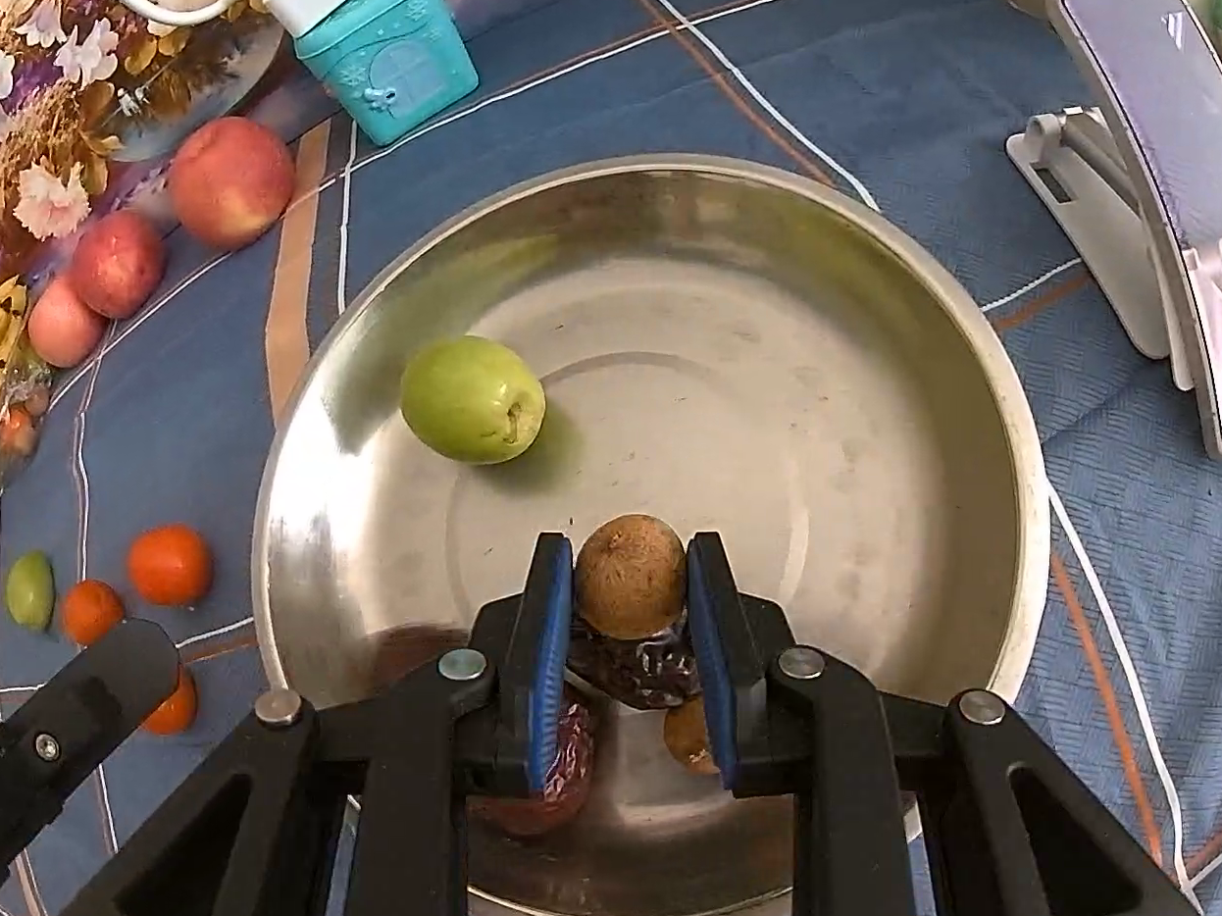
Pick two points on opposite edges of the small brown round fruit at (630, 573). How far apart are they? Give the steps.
Actual span ~ 2.6 cm
Edges: (630, 515), (630, 638)
Apparent span = 638 - 515 = 123 px
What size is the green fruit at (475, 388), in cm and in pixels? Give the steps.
Actual span ~ 3.7 cm
Edges: (452, 458), (491, 341)
Apparent span = sqrt((491 - 452)**2 + (458 - 341)**2) = 123 px
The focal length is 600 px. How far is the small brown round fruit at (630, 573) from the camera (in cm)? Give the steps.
Distance = focal length * actual span / apparent span = 600 * 2.6 / 123 = 12.7 cm
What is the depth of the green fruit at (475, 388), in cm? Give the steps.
Distance = focal length * actual span / apparent span = 600 * 3.7 / 123 = 18.0 cm
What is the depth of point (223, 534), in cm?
21.5
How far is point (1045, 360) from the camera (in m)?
0.162
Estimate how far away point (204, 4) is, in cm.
24.7
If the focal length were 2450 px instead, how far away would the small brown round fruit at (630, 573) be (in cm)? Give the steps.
Distance = focal length * actual span / apparent span = 2450 * 2.6 / 123 = 51.8 cm
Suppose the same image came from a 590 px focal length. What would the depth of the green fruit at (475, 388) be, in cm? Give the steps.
Distance = focal length * actual span / apparent span = 590 * 3.7 / 123 = 17.7 cm
